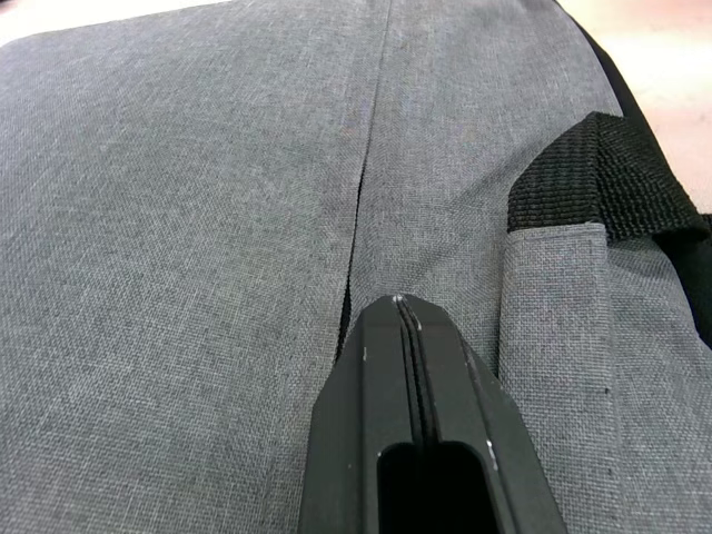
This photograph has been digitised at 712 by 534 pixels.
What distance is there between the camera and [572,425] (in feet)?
0.250

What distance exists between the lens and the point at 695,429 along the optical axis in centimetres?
7.7

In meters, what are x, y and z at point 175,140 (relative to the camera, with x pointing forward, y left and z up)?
(0.126, 0.052, 0.036)

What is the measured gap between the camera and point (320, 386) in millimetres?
88

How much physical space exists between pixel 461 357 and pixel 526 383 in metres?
0.022

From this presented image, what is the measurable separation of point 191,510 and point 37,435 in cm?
3.2

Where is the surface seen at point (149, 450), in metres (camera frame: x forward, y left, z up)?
(0.078, 0.037, -0.033)

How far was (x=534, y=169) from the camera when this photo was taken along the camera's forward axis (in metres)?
0.111

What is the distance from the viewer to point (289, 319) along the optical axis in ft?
0.314

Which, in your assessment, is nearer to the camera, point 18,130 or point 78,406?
point 78,406

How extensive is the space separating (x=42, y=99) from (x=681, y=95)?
23.0 centimetres

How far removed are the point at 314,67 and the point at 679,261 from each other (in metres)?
0.121

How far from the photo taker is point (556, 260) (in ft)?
0.318

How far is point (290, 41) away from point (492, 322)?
12.1cm

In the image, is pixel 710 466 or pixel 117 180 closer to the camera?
pixel 710 466

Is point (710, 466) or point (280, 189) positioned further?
point (280, 189)

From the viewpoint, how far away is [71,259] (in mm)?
101

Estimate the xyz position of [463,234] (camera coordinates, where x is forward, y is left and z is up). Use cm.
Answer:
(11.1, -2.7, 0.8)

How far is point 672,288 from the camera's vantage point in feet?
0.317

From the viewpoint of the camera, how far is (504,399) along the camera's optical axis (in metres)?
0.066
